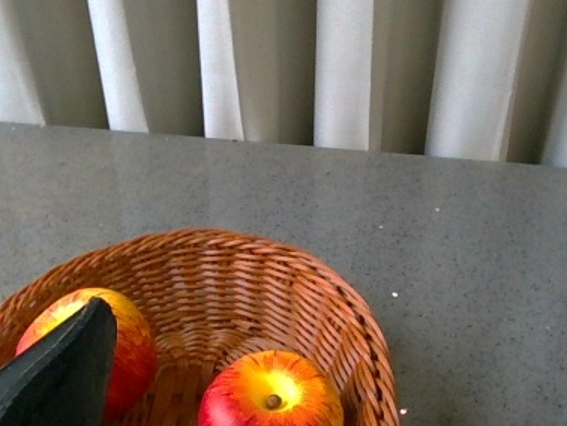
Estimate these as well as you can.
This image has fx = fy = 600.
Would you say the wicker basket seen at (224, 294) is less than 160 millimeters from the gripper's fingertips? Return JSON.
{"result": false}

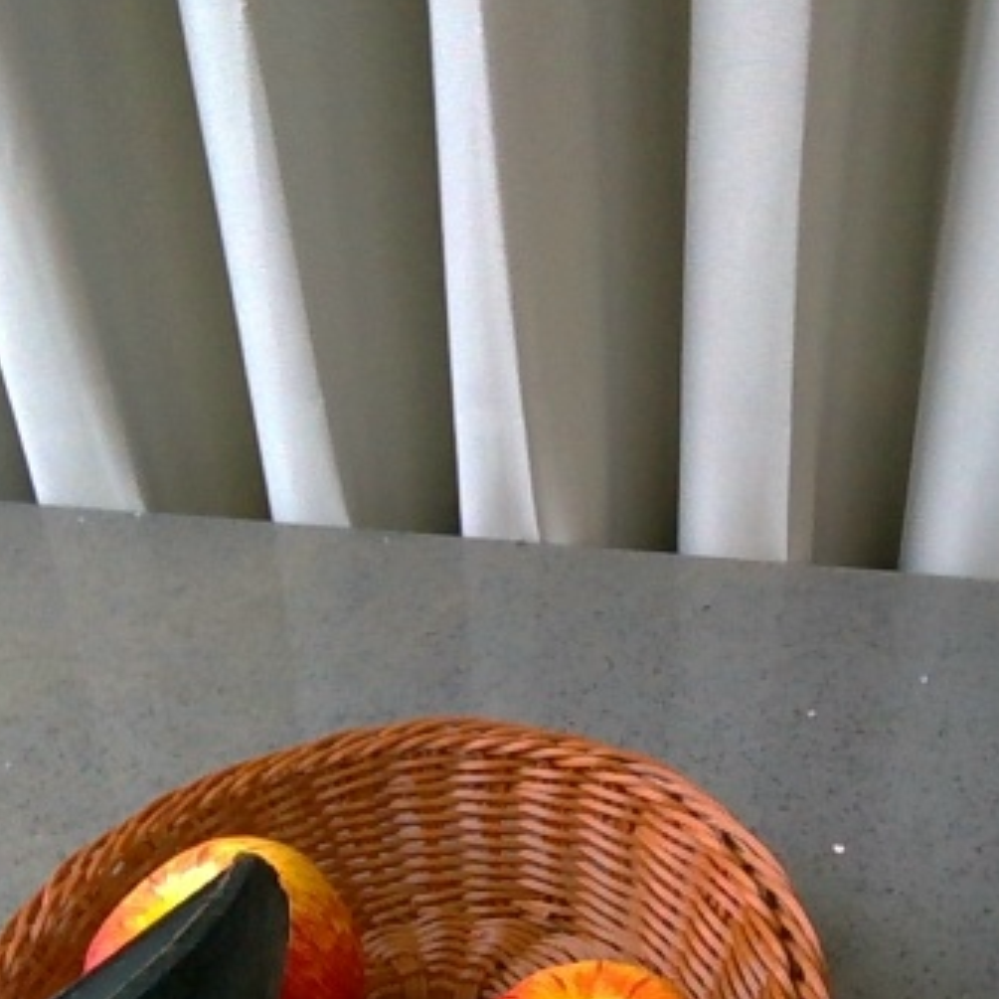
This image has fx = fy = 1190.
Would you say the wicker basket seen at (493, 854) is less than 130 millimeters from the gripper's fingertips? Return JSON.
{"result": false}

